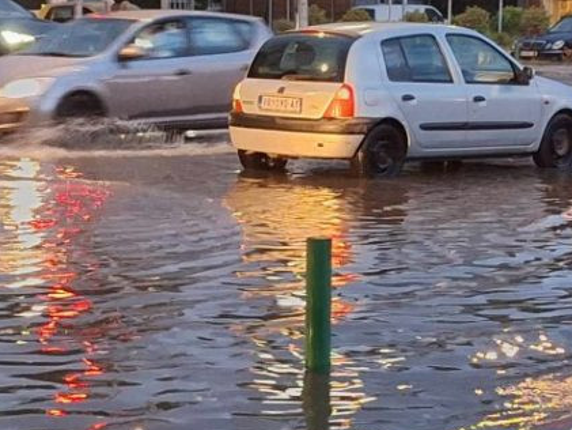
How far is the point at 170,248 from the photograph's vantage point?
40.0 ft

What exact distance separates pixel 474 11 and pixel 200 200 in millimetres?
36541

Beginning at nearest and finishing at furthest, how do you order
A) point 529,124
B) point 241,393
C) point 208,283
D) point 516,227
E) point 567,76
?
point 241,393 < point 208,283 < point 516,227 < point 529,124 < point 567,76

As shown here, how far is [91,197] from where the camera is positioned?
15.2 meters

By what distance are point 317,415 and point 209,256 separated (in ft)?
15.0

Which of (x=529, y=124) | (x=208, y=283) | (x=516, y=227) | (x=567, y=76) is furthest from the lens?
(x=567, y=76)

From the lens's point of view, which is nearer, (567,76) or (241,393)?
(241,393)

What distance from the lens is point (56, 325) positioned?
9277mm

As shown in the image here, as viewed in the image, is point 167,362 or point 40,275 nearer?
point 167,362

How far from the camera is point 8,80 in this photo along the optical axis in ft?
64.0

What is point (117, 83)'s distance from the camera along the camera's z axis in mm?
19469

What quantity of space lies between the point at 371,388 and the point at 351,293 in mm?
2506

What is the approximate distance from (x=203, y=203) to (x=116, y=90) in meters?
4.96

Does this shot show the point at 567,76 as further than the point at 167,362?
Yes

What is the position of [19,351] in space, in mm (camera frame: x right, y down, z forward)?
(-1361, 698, 8586)

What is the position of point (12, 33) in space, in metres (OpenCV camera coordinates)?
(-5.34, -3.54, 33.12)

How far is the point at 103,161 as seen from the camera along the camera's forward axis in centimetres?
1854

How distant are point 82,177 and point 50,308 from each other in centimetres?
714

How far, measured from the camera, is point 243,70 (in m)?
20.6

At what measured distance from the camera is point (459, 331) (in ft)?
30.1

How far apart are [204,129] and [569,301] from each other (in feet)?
36.5

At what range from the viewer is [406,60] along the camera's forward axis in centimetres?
1664

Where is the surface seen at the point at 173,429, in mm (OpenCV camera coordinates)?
(-476, 903, 7072)
